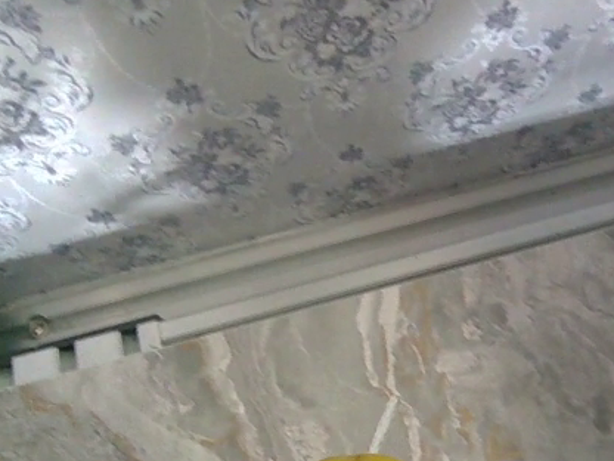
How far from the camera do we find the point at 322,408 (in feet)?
0.755

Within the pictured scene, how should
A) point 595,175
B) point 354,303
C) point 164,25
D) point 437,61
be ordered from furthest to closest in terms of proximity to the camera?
point 595,175
point 354,303
point 437,61
point 164,25

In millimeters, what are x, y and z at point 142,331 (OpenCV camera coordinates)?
(-74, 46, 264)

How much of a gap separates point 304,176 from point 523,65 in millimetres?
106

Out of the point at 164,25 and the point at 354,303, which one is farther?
the point at 354,303

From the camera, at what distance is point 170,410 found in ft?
0.777

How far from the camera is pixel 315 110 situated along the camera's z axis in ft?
0.762

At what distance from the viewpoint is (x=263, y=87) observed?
0.702 feet

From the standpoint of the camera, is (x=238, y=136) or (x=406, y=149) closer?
(x=238, y=136)

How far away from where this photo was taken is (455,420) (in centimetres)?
22.2

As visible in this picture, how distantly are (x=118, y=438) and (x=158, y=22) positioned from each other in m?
0.159

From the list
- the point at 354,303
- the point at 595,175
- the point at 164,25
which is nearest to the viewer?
the point at 164,25

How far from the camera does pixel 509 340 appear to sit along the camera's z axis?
23.4 centimetres

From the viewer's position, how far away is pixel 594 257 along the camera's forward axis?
245 millimetres

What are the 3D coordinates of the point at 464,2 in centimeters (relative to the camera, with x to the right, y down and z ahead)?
(5.4, -7.7, 19.9)

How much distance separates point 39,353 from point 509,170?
24.0 centimetres

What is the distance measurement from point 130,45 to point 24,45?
2.9cm

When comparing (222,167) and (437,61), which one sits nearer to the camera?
(437,61)

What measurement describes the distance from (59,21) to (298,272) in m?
0.139

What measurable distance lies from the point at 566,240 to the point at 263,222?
0.479ft

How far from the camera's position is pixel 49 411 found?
242 mm

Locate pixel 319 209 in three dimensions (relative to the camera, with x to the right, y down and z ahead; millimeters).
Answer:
(7, -11, 295)

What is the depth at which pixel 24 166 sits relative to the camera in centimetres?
22.2
